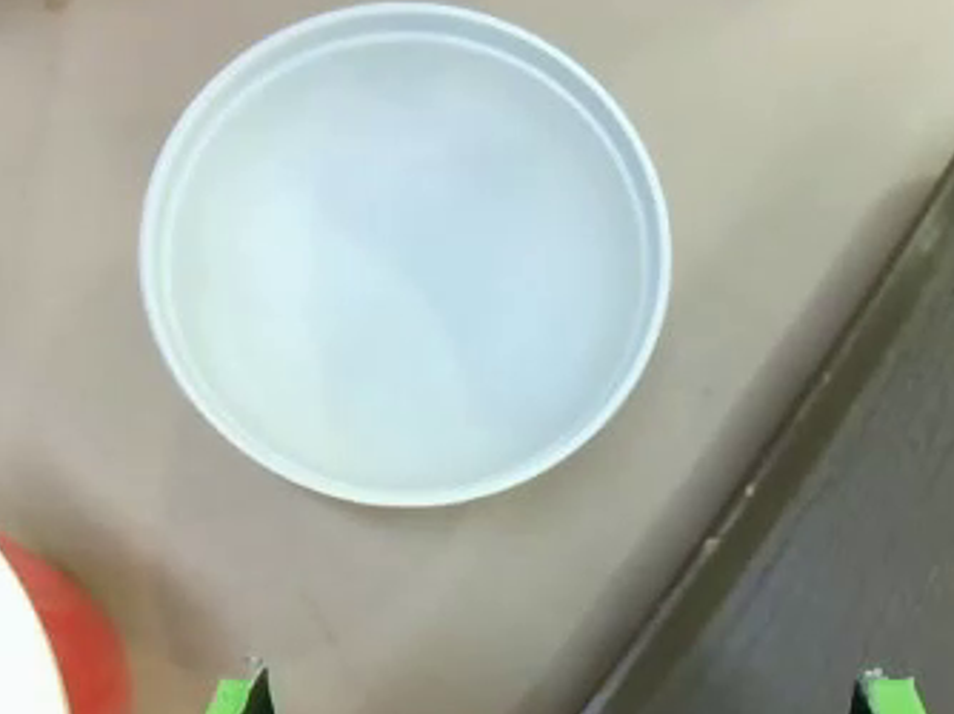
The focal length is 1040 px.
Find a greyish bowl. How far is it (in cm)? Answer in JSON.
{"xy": [404, 255], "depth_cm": 26.0}
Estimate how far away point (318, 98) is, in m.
0.238
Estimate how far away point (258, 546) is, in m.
0.246
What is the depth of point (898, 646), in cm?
26.0
